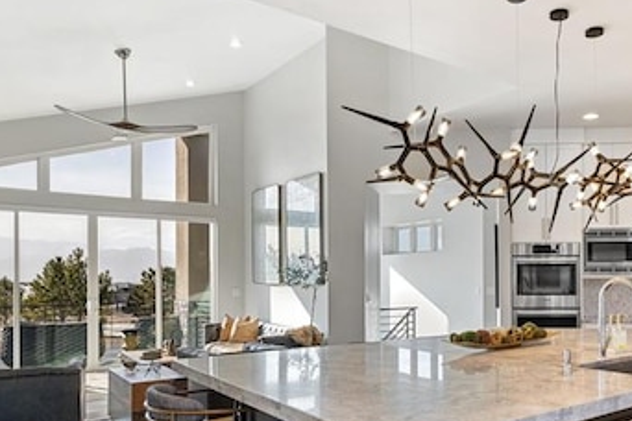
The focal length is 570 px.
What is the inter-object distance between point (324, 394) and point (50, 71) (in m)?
5.59

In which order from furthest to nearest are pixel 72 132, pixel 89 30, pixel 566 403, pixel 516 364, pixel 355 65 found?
pixel 72 132, pixel 355 65, pixel 89 30, pixel 516 364, pixel 566 403

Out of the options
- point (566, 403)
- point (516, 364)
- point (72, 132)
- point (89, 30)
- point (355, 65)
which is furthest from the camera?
point (72, 132)

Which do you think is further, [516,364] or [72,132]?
[72,132]

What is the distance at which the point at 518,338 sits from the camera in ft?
10.0

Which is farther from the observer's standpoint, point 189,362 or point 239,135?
point 239,135

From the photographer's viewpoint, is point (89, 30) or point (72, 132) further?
point (72, 132)

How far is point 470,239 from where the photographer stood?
841 cm

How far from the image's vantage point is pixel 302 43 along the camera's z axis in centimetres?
720

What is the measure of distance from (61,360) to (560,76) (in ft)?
23.3

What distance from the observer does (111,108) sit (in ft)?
27.0

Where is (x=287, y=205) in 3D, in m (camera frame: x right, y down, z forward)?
(-0.33, -0.04, 7.57)

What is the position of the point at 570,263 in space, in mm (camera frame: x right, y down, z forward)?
(2564, 516, 5385)

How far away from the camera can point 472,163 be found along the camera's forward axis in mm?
5830

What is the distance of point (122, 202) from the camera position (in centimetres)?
854

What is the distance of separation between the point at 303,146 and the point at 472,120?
232 centimetres

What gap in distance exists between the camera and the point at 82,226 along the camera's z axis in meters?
8.36

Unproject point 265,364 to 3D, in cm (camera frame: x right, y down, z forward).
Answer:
(-24, 75, 277)

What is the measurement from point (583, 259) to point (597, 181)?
98.6 inches

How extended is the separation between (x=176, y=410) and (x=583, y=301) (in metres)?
4.74

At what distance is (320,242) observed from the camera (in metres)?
6.64

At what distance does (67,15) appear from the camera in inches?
211

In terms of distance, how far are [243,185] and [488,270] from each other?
4690mm
